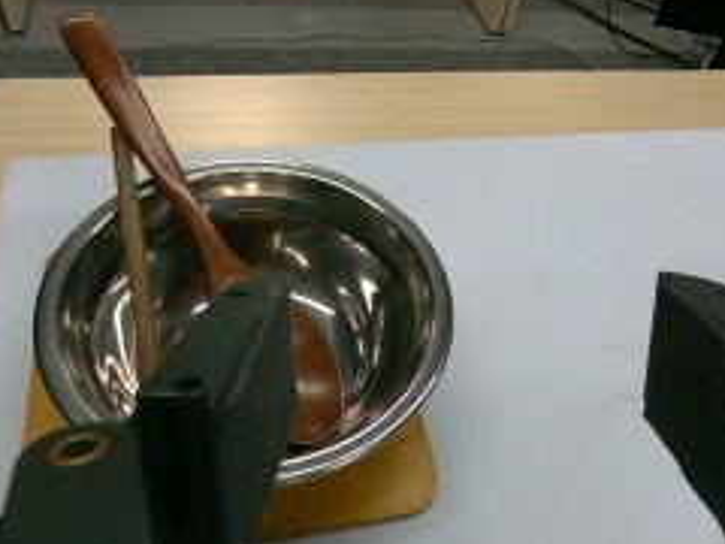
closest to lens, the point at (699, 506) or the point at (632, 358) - the point at (699, 506)
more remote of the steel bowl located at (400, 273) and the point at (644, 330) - the point at (644, 330)
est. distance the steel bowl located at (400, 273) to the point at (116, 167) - 11cm
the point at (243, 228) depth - 27cm
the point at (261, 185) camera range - 27cm
